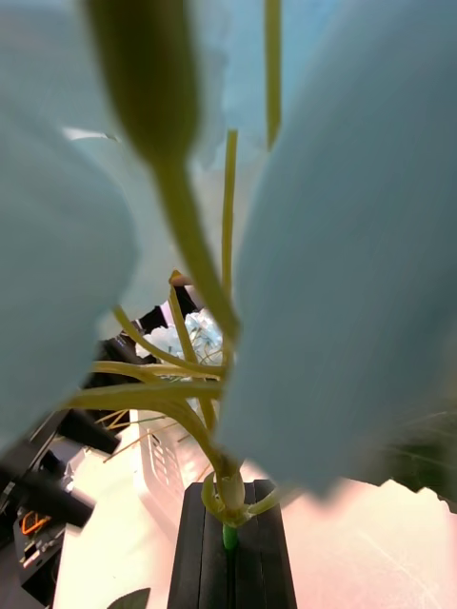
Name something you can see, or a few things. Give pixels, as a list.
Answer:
- blue flower (333, 238)

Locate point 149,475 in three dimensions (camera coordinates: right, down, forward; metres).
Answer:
(-0.103, 0.236, 0.519)

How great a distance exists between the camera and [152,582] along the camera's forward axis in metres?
0.491

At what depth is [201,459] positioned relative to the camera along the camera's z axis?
0.640 metres

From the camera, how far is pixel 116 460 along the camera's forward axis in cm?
78.7

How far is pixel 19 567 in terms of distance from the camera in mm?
1568

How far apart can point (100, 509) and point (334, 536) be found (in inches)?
17.39

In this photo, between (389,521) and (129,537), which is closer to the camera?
(389,521)

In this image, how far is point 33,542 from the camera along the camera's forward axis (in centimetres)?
164.5

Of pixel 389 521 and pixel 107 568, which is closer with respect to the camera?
pixel 389 521

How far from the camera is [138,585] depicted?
499 mm

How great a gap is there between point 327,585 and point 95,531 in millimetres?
418

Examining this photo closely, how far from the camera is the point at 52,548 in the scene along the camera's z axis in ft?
5.110

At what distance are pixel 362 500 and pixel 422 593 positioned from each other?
0.109m

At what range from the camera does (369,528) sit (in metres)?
0.414

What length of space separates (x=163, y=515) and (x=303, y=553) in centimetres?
17.6

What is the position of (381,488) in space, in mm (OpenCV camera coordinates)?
(190, 221, 447)
